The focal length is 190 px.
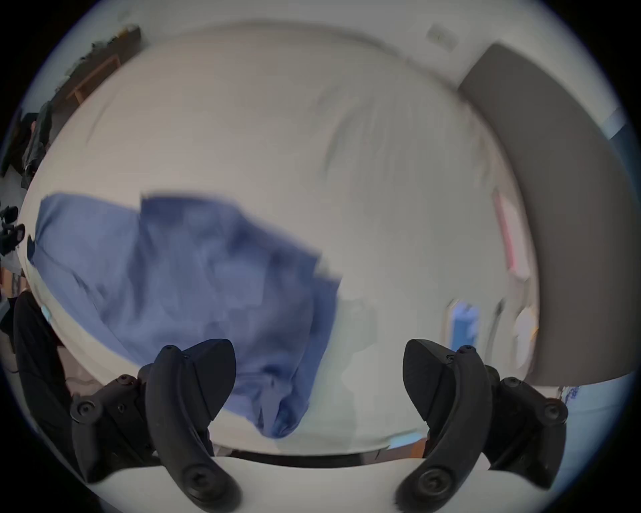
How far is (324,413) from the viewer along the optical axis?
160 mm

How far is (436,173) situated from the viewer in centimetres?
28.9

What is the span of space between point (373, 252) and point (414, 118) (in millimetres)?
371

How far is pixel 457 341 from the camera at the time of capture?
21.5 centimetres

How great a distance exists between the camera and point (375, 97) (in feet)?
1.023

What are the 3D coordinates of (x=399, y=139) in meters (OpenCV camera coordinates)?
(0.143, -0.213, 0.284)

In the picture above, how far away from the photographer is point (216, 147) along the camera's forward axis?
201 millimetres

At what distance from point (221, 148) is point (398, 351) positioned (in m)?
0.342

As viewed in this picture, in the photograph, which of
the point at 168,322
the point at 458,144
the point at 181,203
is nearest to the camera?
the point at 168,322

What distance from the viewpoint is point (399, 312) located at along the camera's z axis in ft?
0.681

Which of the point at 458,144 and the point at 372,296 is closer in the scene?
the point at 372,296

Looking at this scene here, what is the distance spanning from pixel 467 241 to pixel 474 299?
0.101 metres

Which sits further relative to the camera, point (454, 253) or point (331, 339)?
point (454, 253)

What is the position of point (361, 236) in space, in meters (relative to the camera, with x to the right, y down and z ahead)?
(0.047, -0.024, 0.218)

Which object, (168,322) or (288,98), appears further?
(288,98)

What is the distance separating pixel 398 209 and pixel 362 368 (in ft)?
0.677

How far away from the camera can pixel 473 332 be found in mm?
227

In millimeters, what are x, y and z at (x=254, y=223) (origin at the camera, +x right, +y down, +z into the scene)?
(-70, -35, 189)

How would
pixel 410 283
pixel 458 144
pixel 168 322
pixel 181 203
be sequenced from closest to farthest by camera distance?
1. pixel 168 322
2. pixel 181 203
3. pixel 410 283
4. pixel 458 144

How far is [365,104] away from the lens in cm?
29.4

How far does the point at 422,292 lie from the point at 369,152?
0.214 m

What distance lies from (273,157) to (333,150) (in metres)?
0.084

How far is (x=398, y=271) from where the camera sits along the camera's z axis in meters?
0.219
